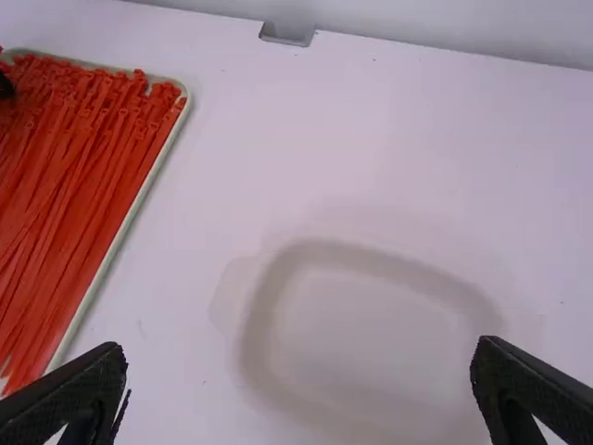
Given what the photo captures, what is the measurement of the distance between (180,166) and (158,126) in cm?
4.9

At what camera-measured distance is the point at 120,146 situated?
0.367 metres

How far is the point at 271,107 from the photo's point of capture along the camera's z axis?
39.1cm

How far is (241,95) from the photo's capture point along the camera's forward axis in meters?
0.400

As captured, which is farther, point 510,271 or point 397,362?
point 510,271

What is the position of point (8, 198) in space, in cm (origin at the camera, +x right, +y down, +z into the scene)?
(-28.7, -2.8, 35.7)

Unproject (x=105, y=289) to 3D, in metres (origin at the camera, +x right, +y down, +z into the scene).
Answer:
(-0.172, 0.056, 0.323)

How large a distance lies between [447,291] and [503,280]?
0.161 ft

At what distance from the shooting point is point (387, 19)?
1.364 ft

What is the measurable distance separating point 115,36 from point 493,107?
1.486 feet

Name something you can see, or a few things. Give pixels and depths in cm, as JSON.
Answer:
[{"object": "shallow white dish", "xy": [278, 269], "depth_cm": 32.0}]

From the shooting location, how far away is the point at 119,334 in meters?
0.307

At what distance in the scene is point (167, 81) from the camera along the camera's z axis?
0.404 meters

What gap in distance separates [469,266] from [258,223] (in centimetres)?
18.9

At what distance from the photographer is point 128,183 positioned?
0.354m

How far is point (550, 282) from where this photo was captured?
0.981 feet

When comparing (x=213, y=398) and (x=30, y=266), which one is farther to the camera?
(x=30, y=266)
